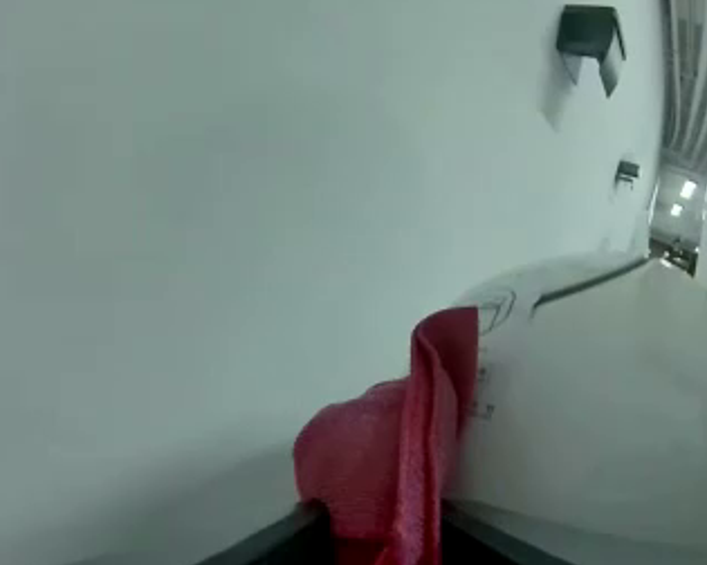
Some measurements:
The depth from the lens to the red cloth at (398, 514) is 67 millimetres.
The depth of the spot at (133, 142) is 196 millimetres.
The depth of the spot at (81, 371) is 202 millimetres.
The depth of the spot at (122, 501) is 235 millimetres.
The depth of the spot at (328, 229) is 322 millimetres.
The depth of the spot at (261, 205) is 270 millimetres.
